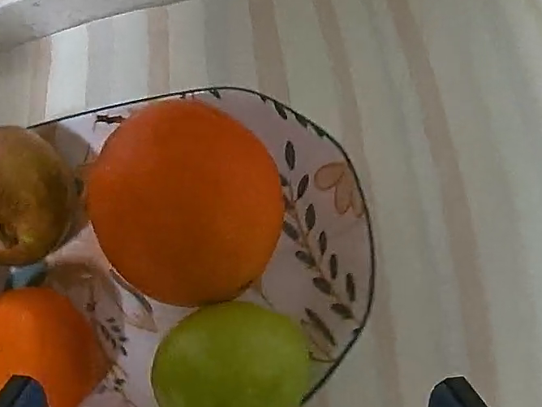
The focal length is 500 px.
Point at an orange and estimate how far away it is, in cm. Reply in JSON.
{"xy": [182, 187], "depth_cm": 16.8}
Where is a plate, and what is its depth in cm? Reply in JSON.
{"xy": [318, 279], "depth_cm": 21.8}
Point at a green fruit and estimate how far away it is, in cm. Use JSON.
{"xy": [232, 370], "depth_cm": 16.1}
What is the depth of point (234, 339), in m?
0.164
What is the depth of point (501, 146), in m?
0.232
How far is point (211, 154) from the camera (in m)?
0.171
